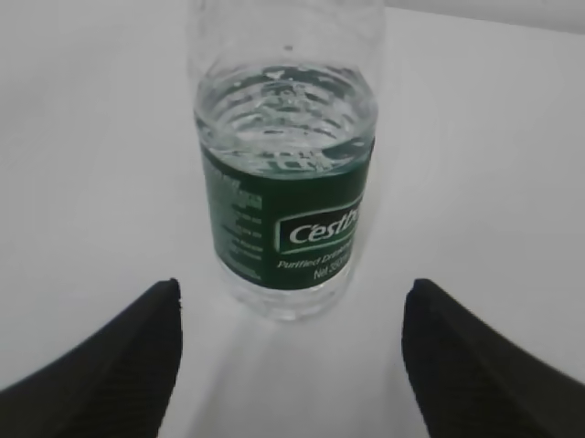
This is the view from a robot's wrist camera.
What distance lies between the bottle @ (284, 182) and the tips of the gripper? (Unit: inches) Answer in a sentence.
It measures 1.3 in.
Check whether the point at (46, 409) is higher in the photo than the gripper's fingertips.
No.
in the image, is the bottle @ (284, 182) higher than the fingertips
Yes.
